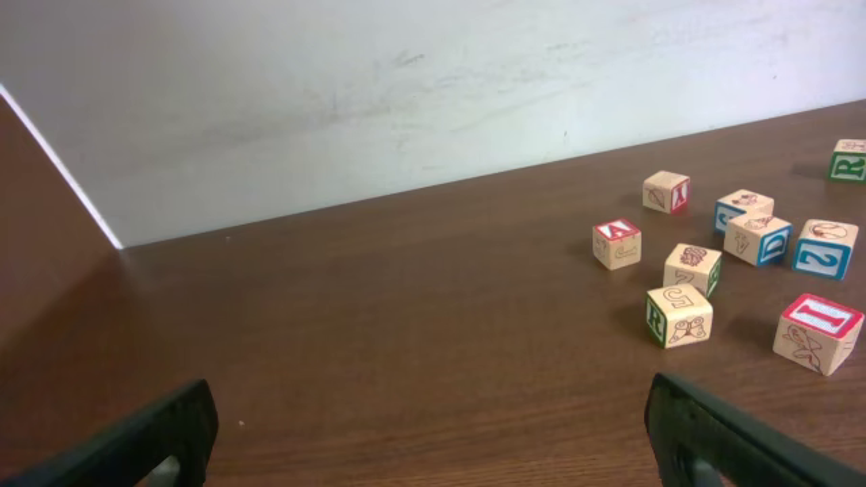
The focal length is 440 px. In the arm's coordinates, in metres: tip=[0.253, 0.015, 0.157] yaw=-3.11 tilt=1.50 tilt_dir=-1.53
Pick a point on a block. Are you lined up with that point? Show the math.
Block: pixel (819, 323)
Going straight down, the gripper lands: below the image
Gap right in the image ≈ 0.203 m
Gap up in the image ≈ 0.132 m
Image right, in the arm's axes = (cos(yaw), sin(yaw)) = (cos(-3.11), sin(-3.11)) = (-1.000, -0.032)
Image up, in the arm's axes = (-sin(yaw), cos(yaw)) = (0.032, -1.000)
Move = gap right × image right + gap up × image up = 0.203 × (-1.000, -0.032) + 0.132 × (0.032, -1.000) = (-0.199, -0.138) m
Target = tip + move = (0.253, 0.015) + (-0.199, -0.138) = (0.054, -0.123) m
Length of the move = √((-0.199)² + (-0.138)²) = 0.242 m
Lined up (within 0.02 m)? 0.242 ≥ 0.02, so no
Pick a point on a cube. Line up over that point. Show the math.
Cube: pixel (678, 305)
Going straight down, the gripper lands: below the image
Gap right in the image ≈ 0.139 m
Gap up in the image ≈ 0.167 m
Image right, in the arm's axes = (cos(yaw), sin(yaw)) = (cos(-3.11), sin(-3.11)) = (-1.000, -0.032)
Image up, in the arm's axes = (-sin(yaw), cos(yaw)) = (0.032, -1.000)
Move = gap right × image right + gap up × image up = 0.139 × (-1.000, -0.032) + 0.167 × (0.032, -1.000) = (-0.134, -0.171) m
Target = tip + move = (0.253, 0.015) + (-0.134, -0.171) = (0.119, -0.156) m
Length of the move = √((-0.134)² + (-0.171)²) = 0.217 m
Already lined up (within 0.02 m)? 0.217 ≥ 0.02, so no
